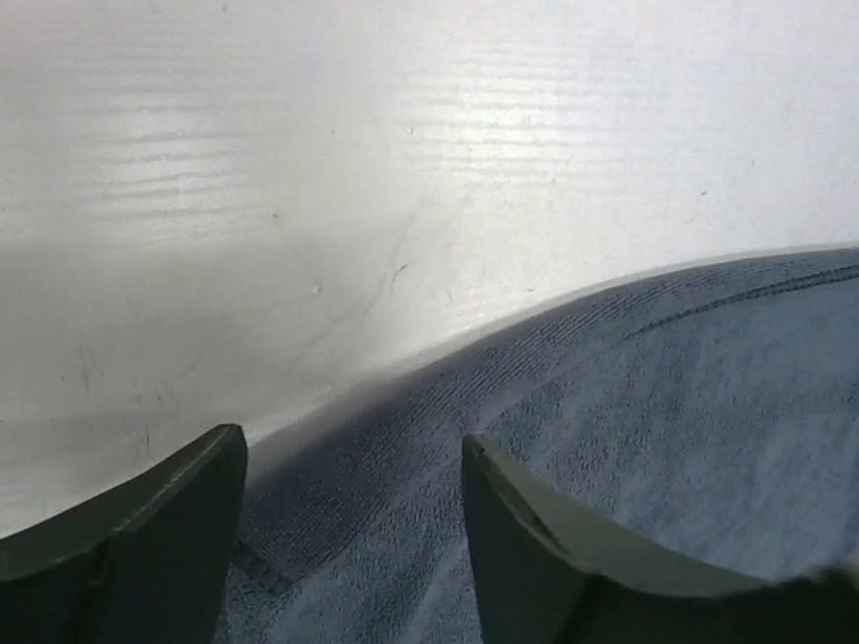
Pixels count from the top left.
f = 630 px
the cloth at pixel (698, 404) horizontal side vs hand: right
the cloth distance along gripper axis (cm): 7.6
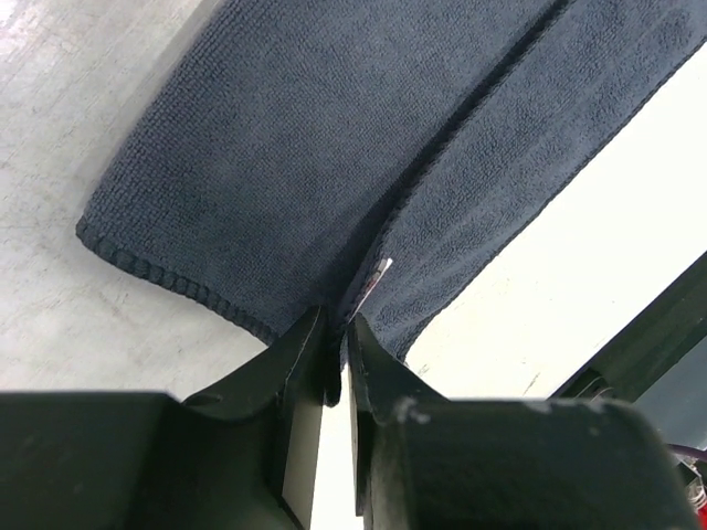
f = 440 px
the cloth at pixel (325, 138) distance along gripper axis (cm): 3.3
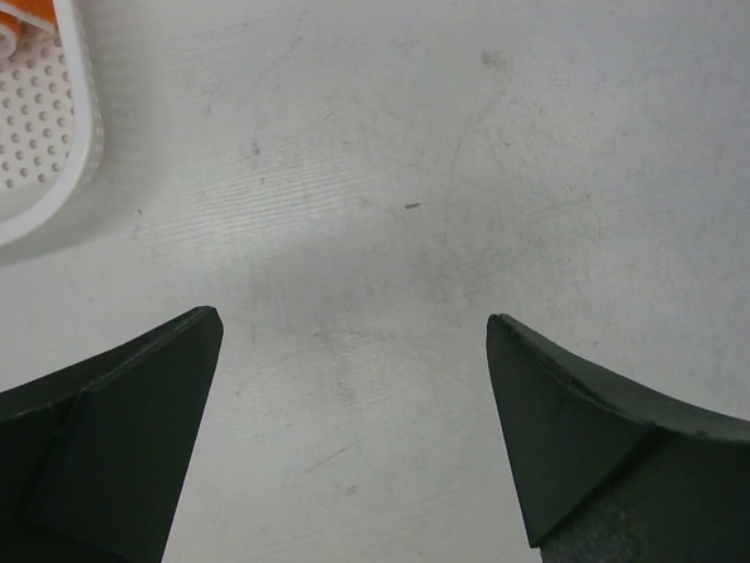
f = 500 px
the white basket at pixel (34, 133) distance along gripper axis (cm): 20.4
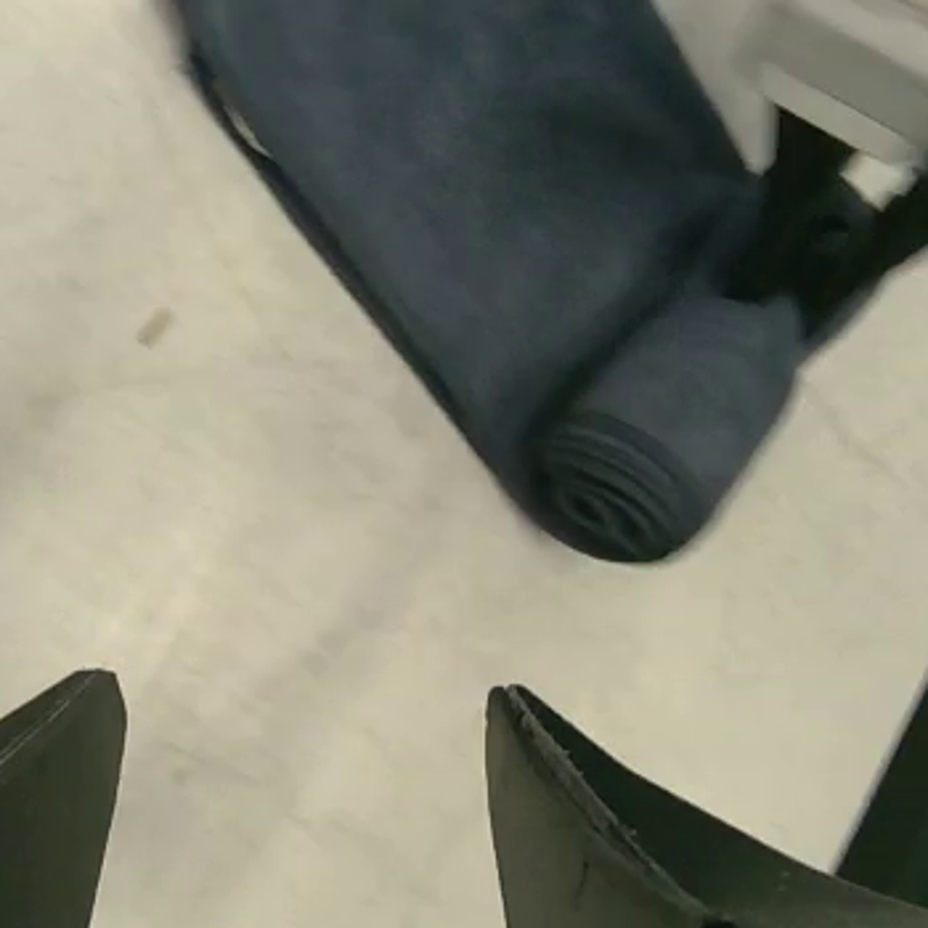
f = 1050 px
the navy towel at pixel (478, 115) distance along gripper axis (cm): 23.1
